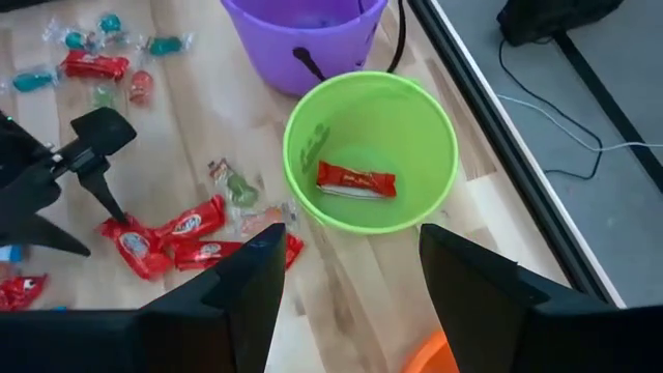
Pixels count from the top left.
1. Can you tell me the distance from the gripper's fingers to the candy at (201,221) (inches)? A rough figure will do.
My estimate: 12 inches.
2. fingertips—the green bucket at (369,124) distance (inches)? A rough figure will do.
About 11 inches from the green bucket.
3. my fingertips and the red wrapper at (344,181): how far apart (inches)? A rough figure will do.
Looks like 10 inches.
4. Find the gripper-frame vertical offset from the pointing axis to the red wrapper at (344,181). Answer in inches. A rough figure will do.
The gripper should go 3 inches down.
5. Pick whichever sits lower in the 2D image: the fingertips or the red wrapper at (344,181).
The fingertips are lower in the 2D image.
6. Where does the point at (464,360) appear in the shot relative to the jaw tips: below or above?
In the shot, the point at (464,360) is below the jaw tips.
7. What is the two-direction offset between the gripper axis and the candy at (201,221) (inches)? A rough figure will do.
It's 6 inches left and 4 inches down in the gripper's frame.
